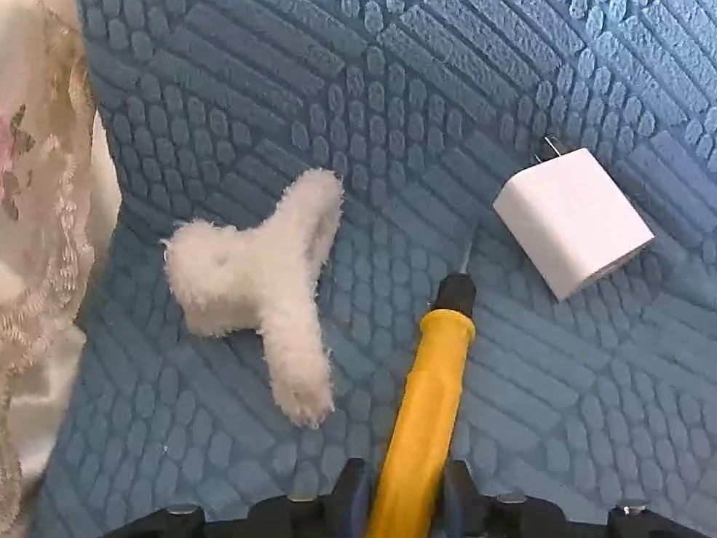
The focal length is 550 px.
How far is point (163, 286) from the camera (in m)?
0.22
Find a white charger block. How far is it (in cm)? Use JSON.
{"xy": [575, 230], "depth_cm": 21.1}
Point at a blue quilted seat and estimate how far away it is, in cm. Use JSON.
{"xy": [662, 435], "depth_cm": 19.0}
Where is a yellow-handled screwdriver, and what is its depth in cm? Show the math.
Position in the image: (419, 427)
Endpoints: (403, 394), (458, 408)
Apparent size = √((458 - 403)² + (408 - 394)²) = 57 px
Real size ≈ 1.8 cm
Distance = focal length · real size / apparent size = 550 · 1.8 / 57 = 17.4 cm
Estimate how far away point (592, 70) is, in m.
0.20
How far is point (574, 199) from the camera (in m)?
0.21
